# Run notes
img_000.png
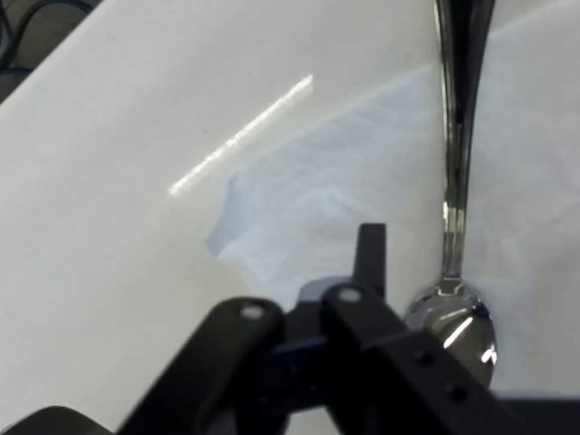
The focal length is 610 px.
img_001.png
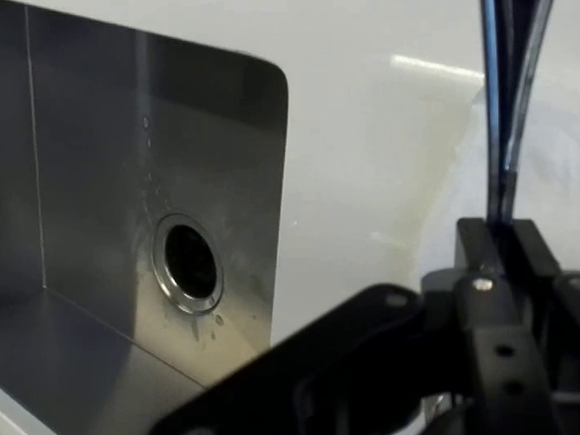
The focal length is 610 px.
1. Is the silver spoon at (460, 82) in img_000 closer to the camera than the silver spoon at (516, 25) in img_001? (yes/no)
no
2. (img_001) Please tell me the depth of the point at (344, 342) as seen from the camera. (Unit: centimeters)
10.7
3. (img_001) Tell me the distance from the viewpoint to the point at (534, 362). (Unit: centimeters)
9.1
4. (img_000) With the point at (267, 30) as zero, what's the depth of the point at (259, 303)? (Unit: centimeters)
-5.9
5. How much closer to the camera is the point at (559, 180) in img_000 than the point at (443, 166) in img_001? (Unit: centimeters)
8.6
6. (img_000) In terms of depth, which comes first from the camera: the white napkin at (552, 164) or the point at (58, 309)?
white napkin at (552, 164)
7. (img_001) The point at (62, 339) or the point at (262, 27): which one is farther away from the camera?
point at (62, 339)
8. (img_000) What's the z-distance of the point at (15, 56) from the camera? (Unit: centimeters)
124.3
